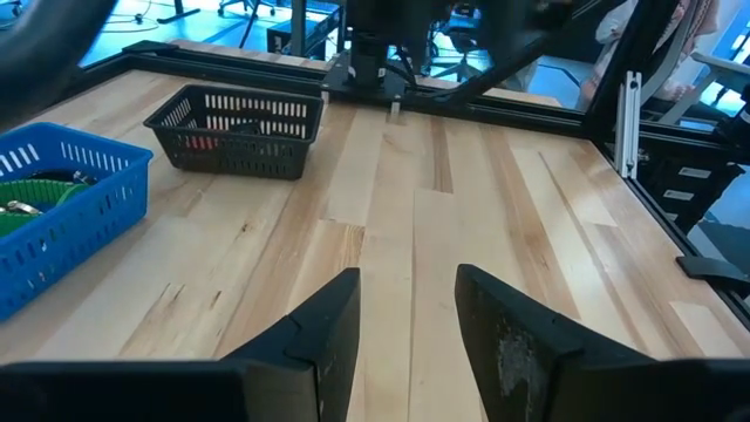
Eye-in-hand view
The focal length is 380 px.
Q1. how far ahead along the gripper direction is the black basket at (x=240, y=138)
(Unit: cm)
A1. 25.4cm forward.

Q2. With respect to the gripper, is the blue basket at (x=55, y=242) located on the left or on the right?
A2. Left, as far as I can tell.

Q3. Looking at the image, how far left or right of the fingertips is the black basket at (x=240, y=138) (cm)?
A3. About 13.7cm to the left, I think.

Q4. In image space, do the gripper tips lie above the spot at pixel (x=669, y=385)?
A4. Yes.

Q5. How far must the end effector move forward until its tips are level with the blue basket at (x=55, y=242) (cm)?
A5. 12.2cm from the fingertips.

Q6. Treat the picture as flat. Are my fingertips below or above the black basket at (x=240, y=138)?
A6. In the picture, the fingertips are below the black basket at (x=240, y=138).

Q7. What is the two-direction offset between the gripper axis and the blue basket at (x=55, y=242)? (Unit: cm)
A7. Shift 21.6cm to the left and 4.3cm down.

